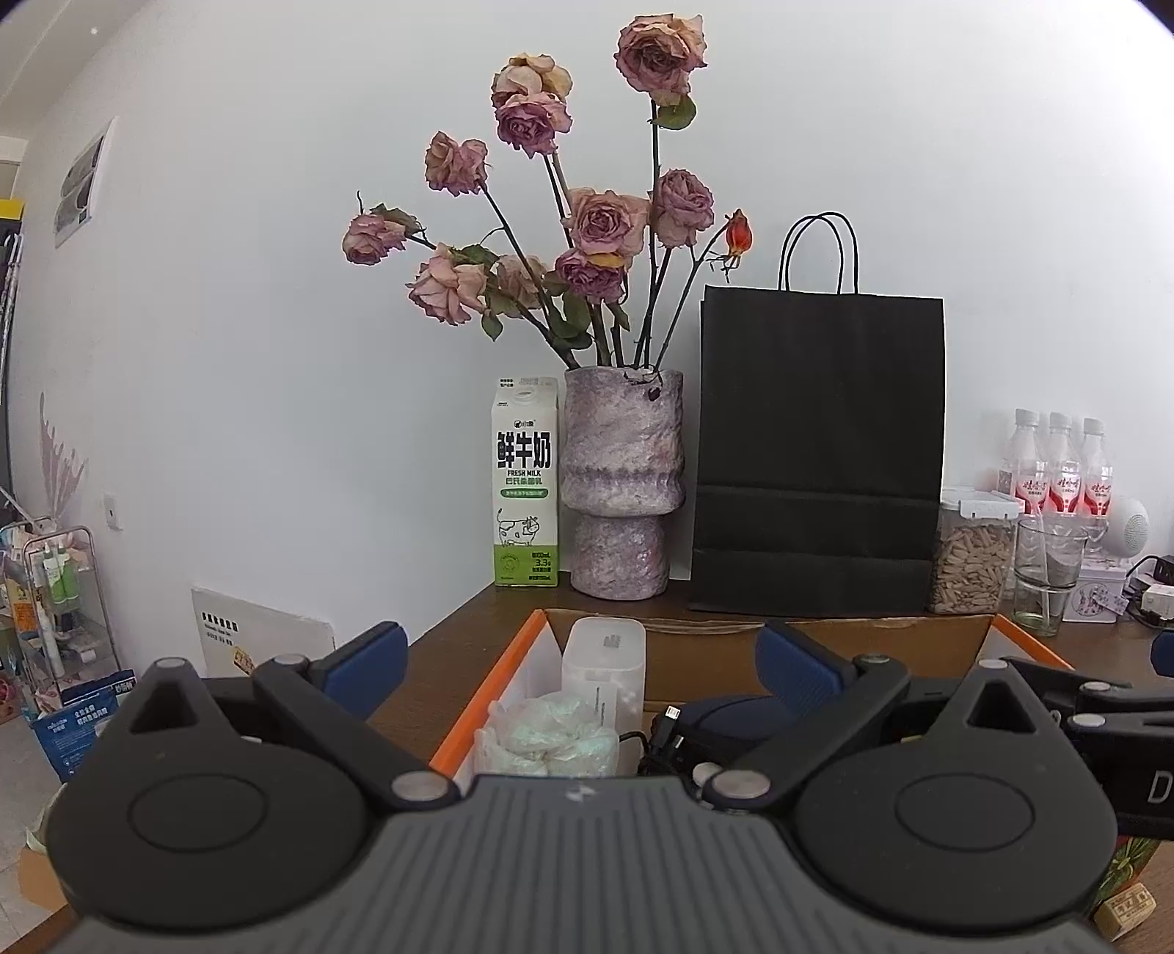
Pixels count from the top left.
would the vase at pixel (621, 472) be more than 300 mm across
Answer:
no
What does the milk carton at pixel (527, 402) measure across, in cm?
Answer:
Probably around 7.2 cm.
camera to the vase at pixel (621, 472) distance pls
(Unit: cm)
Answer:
Roughly 54.4 cm.
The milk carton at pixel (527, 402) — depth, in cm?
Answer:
Approximately 59.6 cm.
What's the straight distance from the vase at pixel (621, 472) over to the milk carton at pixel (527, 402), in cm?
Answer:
My estimate is 13.7 cm.
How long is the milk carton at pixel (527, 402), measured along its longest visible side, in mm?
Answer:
235 mm.
